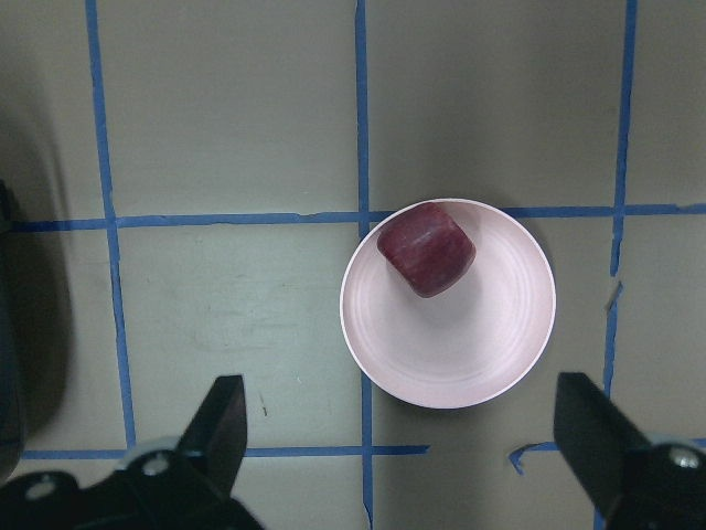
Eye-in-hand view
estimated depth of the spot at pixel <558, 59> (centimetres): 45.9
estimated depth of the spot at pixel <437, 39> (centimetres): 45.7
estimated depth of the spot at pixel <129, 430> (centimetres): 51.6
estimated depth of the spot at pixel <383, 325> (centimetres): 49.1
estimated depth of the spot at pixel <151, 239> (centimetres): 48.5
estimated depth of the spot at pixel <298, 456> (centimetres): 52.1
